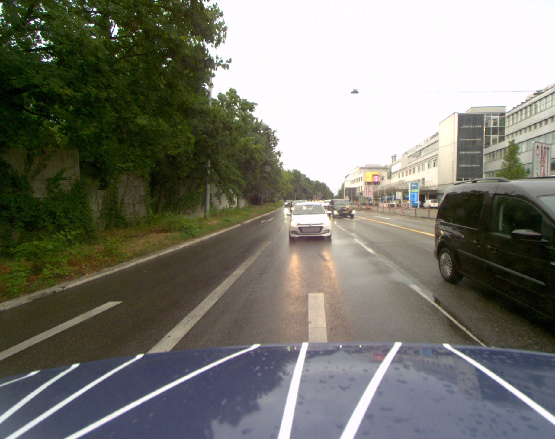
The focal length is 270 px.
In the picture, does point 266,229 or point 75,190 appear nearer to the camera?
point 75,190

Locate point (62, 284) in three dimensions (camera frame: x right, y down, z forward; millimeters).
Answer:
(-4557, 1377, 6533)

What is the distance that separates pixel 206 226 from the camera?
1509cm

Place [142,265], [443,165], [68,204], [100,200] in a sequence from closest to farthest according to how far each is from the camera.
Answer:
1. [142,265]
2. [68,204]
3. [100,200]
4. [443,165]

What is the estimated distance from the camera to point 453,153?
50.5m

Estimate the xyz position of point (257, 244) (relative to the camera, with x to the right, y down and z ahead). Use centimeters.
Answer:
(-72, 97, 1101)

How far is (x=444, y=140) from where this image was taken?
54.7 metres

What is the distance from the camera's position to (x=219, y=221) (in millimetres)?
18855

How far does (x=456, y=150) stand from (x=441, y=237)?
5679cm

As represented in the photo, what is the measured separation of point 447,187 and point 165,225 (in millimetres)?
56596

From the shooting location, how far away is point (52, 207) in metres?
8.96

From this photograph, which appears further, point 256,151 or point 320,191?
point 320,191

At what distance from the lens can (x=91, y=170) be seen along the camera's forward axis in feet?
41.3

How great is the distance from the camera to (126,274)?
296 inches

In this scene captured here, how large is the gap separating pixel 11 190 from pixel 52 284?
3925 mm

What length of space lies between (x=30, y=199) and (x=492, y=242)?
11.4m

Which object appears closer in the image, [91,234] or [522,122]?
[91,234]

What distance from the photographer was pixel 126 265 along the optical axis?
318 inches

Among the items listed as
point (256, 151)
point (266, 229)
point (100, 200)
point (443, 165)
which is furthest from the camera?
point (443, 165)

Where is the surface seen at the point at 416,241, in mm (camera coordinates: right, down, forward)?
(5307, 817, 9929)

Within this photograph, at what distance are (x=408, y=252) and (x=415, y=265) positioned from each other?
5.34 feet

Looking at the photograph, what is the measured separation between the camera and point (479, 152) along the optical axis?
160ft

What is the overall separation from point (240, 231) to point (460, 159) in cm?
5205
